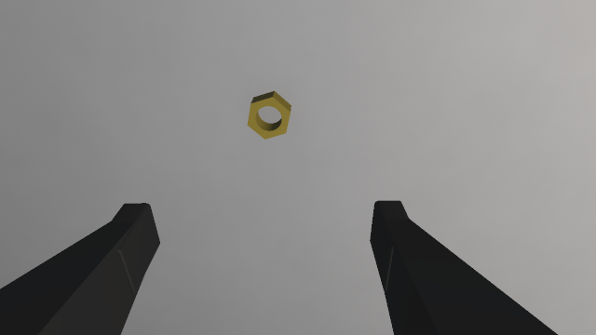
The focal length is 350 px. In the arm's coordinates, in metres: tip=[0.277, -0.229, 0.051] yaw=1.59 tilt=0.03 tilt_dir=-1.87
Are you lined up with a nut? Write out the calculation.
Nut: pixel (269, 127)
Spot straight below the gripper: (282, 117)
Offset right in the picture: about -0.009 m
Offset up in the picture: about -0.010 m
Picture right, in the arm's axes = (cos(yaw), sin(yaw)) = (cos(1.59), sin(1.59)) = (-0.019, 1.000)
Picture up, in the arm's axes = (-sin(yaw), cos(yaw)) = (-1.000, -0.019)
Move = offset right * picture right + offset up * picture up = -0.009 * (-0.019, 1.000) + (-0.010) * (-1.000, -0.019) = (0.010, -0.009) m
Goal = tip + move = (0.277, -0.229) + (0.010, -0.009) = (0.287, -0.238) m
Length of the move = sqrt(0.010^2 + (-0.009)^2) = 0.013 m
Lined up (within 0.02 m)? 0.013 < 0.02, so yes
